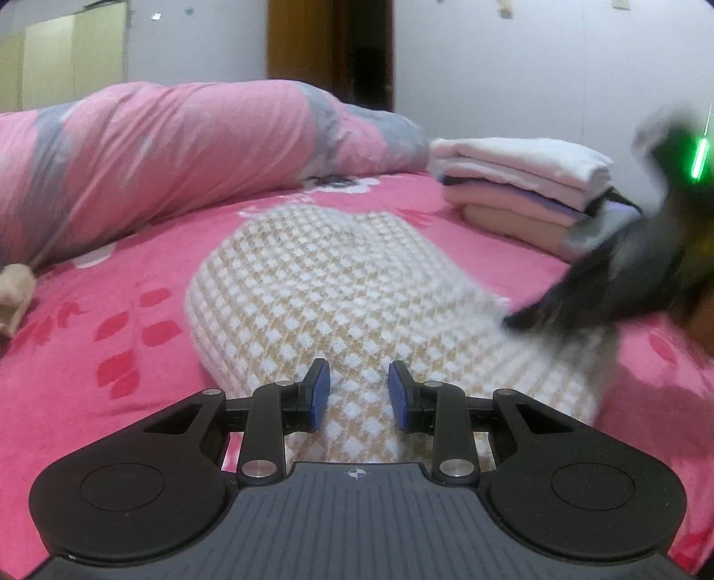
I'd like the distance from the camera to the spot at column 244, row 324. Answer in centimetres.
About 16.8 centimetres
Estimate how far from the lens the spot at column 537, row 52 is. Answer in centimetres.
About 107.6 centimetres
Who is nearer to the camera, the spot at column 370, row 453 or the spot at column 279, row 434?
The spot at column 279, row 434
